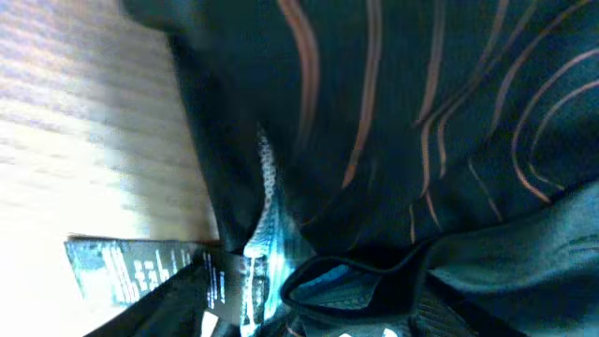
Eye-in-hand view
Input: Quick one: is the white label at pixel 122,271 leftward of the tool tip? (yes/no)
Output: Yes.
